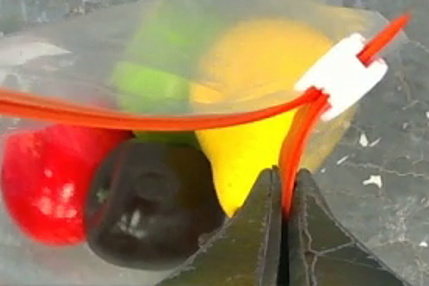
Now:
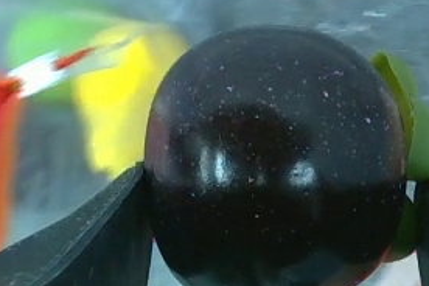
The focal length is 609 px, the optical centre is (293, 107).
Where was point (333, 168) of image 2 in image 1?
moved
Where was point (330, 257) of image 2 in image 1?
moved
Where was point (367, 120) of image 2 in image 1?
moved
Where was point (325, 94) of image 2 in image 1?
moved
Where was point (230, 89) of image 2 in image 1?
moved
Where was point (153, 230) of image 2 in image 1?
on the gripper
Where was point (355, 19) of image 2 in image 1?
out of view
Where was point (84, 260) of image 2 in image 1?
on the gripper
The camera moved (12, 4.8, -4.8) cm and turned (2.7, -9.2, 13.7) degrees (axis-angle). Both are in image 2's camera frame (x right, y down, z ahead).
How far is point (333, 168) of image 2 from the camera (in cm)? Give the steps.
Match in image 1: it moved, so can't triangulate
Depth by eye ≈ 12.2 cm
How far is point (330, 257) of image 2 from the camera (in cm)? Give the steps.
Match in image 1: it moved, so can't triangulate
Depth by eye ≈ 12.5 cm
